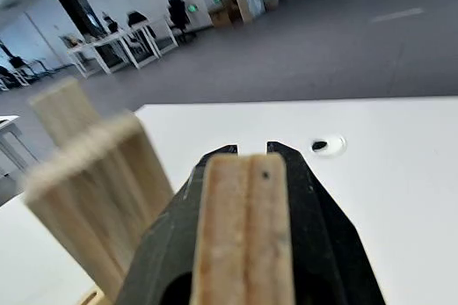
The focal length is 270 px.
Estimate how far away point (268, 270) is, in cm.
4.7
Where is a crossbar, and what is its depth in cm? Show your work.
Position in the image: (240, 265)
Edge pixels: (196, 243), (291, 243)
Span in the image = 291 - 196 = 95 px
True span: about 1.8 cm
Distance from the camera = focal length * true span / span in the image = 270 * 1.8 / 95 = 5.1 cm
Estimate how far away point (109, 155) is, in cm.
15.4
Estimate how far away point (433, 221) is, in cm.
25.0
